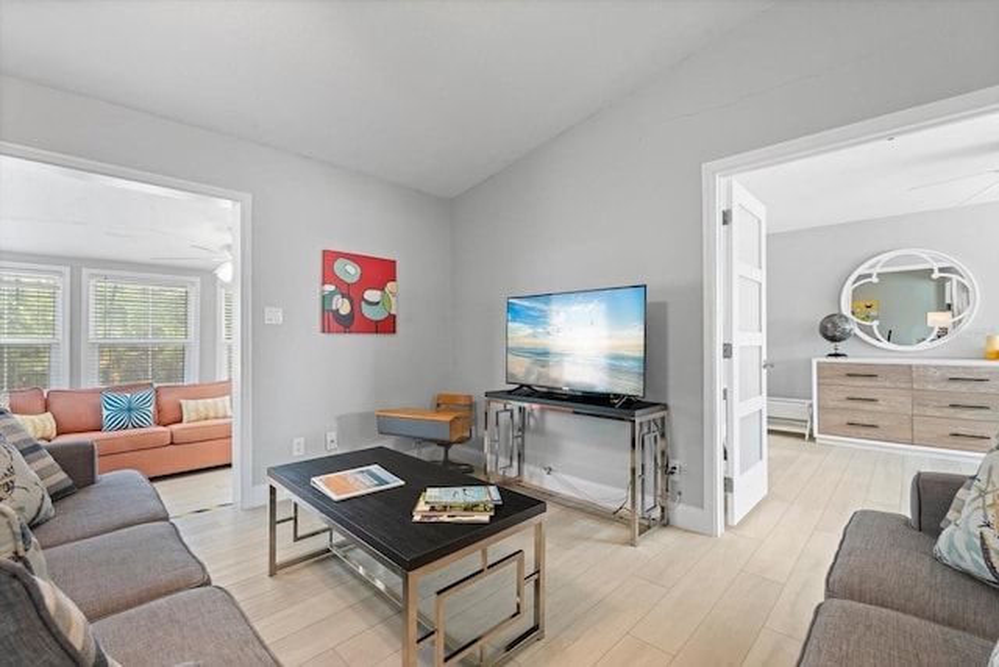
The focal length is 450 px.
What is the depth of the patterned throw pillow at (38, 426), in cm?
352.1
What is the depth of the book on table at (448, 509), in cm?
155.2
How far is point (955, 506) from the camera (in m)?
1.37
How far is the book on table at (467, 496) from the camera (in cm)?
169.8
